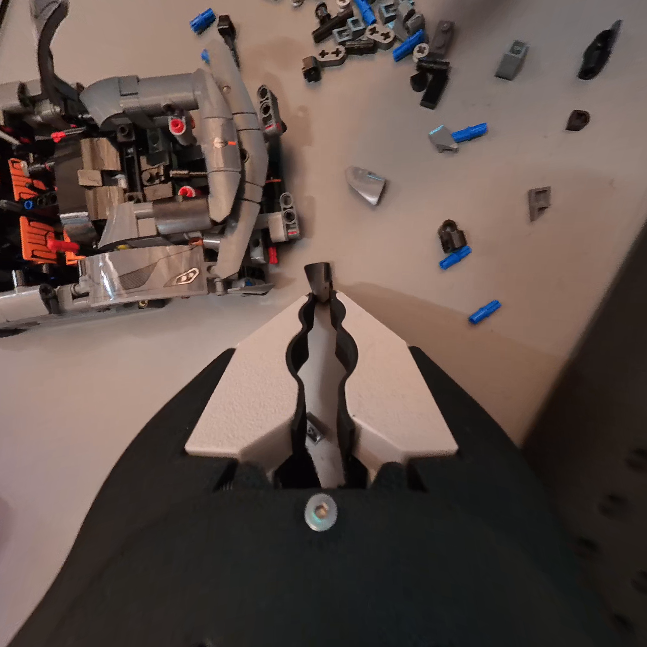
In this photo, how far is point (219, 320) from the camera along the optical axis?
167mm

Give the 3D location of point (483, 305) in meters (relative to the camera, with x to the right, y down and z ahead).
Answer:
(0.082, -0.009, 0.139)

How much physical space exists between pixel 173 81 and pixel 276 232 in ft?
0.245

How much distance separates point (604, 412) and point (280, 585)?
0.476ft

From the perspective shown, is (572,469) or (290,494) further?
(572,469)

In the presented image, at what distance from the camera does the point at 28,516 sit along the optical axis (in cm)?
19.4

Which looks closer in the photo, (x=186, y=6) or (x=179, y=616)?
(x=179, y=616)

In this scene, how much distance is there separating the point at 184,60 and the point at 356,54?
10.8 cm

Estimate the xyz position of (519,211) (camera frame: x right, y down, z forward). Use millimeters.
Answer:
(98, -56, 135)

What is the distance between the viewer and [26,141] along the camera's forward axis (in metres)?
0.147

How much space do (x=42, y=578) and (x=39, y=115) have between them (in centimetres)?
29.8

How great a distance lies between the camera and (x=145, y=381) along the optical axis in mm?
176

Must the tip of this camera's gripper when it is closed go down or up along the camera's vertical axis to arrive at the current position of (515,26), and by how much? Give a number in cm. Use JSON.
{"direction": "up", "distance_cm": 13.3}

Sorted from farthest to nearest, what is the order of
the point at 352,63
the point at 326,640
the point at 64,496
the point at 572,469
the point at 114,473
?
the point at 64,496 > the point at 352,63 > the point at 572,469 > the point at 114,473 > the point at 326,640

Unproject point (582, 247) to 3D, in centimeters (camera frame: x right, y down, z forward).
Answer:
(12.4, -3.6, 13.0)

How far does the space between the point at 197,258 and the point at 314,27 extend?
150mm

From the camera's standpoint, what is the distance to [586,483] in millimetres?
114

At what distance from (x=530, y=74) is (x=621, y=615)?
24.3cm

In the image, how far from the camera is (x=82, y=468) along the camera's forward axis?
18.5 cm

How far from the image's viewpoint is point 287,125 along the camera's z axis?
157 mm

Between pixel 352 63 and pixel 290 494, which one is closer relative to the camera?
pixel 290 494

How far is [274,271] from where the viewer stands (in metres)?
0.160

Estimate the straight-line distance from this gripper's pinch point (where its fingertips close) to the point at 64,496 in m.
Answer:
0.227

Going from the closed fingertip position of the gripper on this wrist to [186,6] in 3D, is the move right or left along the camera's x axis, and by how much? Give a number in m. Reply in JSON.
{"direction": "left", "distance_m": 0.085}

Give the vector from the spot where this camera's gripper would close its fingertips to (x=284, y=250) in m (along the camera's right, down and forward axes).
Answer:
(-0.023, -0.027, 0.007)

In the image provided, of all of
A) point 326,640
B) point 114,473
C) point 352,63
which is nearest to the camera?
point 326,640

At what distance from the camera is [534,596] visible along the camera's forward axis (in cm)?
4.0
